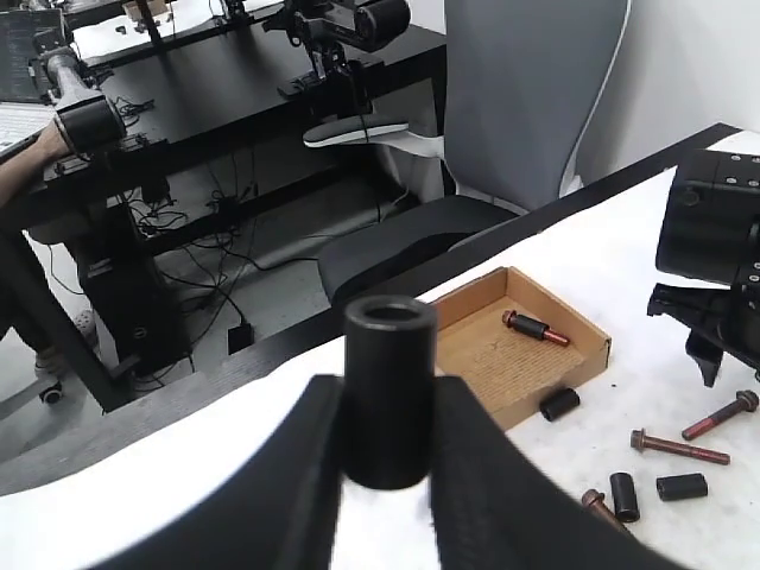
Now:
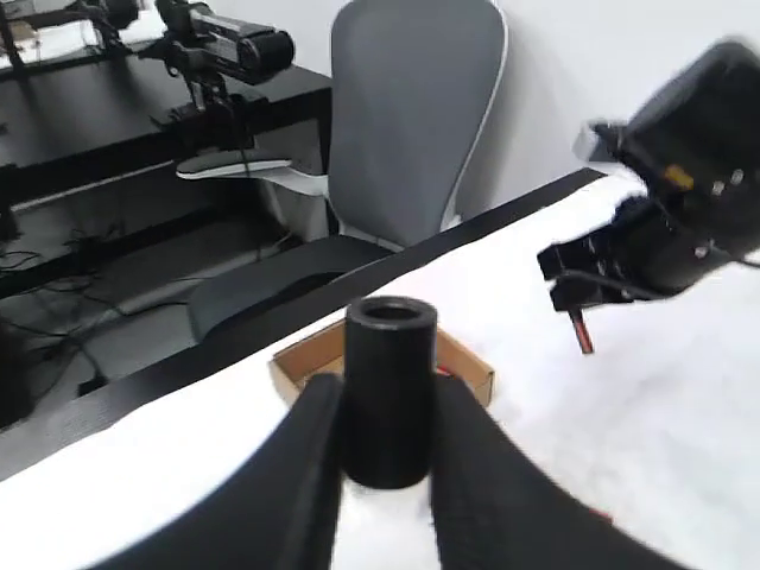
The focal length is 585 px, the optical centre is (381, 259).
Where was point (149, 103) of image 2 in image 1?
[273, 73]
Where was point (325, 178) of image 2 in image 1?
[441, 140]
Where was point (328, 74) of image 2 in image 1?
[442, 31]
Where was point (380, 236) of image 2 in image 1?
[496, 196]
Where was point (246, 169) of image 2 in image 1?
[366, 135]
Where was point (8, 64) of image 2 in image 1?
[148, 39]
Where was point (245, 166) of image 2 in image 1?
[364, 132]
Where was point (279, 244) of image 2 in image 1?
[397, 202]
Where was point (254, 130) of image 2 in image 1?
[372, 94]
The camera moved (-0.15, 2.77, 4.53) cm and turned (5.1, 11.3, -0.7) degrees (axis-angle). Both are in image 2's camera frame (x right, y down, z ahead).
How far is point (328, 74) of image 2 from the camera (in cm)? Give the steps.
In image 1: (442, 31)
Lens distortion: small
Corrected for the turn = (442, 31) rotated by (-5.1, -11.3, 0.7) degrees = (328, 90)
Shift in y = 90 - 74 = 16 px
Pixels from centre = 90 - 259 = -169 px
Depth = (focal length * move down - pixels from centre * move ahead) / shift = (585 * 2.77 - (-169) * 4.53) / 16 = (1620.45 - (-765.57)) / 16 = 2386.02 / 16 = 149.1 cm
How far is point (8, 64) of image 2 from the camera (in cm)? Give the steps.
In image 1: (148, 39)
Lens distortion: small
Corrected for the turn = (148, 39) rotated by (-5.1, -11.3, 0.7) degrees = (14, 73)
Shift in y = 73 - 64 = 9 px, too small to triangulate
Estimated depth ≈ 180.1 cm
